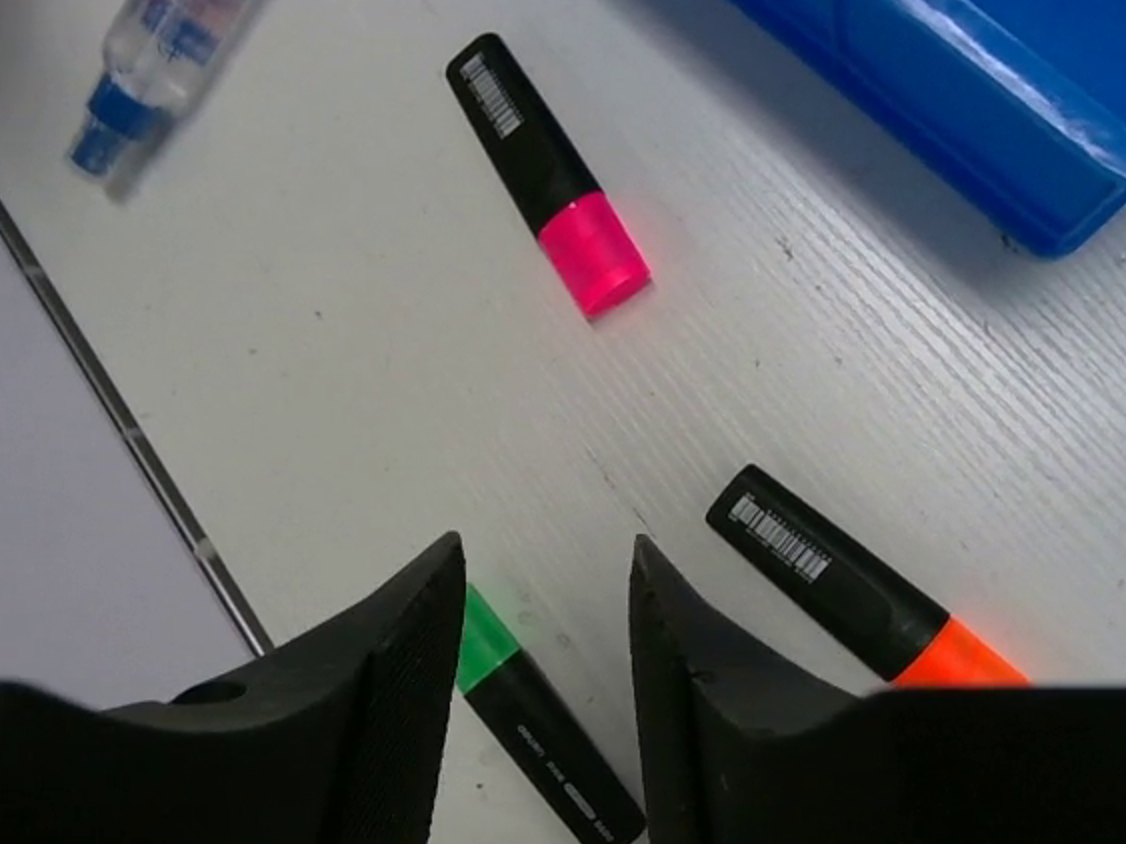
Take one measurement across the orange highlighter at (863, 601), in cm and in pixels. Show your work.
Physical size ~ 2.5 cm
Edge pixels: (836, 636), (889, 569)
Apparent size = sqrt((889 - 836)**2 + (636 - 569)**2) = 85 px
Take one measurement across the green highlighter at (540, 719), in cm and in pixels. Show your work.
Physical size ~ 2.5 cm
Edge pixels: (505, 747), (562, 704)
Apparent size = sqrt((562 - 505)**2 + (747 - 704)**2) = 71 px
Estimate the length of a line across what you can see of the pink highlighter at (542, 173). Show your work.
Physical size ~ 2.6 cm
Edge pixels: (511, 193), (577, 153)
Apparent size = sqrt((577 - 511)**2 + (193 - 153)**2) = 77 px
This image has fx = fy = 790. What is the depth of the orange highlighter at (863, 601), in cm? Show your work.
Depth = focal length * physical size / apparent size = 790 * 2.5 / 85 = 23.2 cm
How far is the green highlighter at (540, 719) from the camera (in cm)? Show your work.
Depth = focal length * physical size / apparent size = 790 * 2.5 / 71 = 27.8 cm
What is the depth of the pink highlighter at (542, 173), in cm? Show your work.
Depth = focal length * physical size / apparent size = 790 * 2.6 / 77 = 26.7 cm
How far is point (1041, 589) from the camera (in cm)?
22.5
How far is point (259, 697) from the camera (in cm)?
7.4
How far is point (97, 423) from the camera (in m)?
0.344
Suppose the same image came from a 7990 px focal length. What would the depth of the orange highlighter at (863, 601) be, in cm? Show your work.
Depth = focal length * physical size / apparent size = 7990 * 2.5 / 85 = 235.0 cm
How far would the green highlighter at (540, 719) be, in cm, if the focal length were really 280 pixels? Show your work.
Depth = focal length * physical size / apparent size = 280 * 2.5 / 71 = 9.9 cm
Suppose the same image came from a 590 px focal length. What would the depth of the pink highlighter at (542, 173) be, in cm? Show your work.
Depth = focal length * physical size / apparent size = 590 * 2.6 / 77 = 19.9 cm
